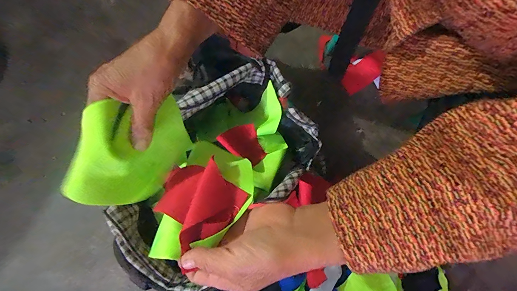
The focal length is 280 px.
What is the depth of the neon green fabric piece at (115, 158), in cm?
28.6
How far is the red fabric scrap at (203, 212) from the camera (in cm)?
27.5
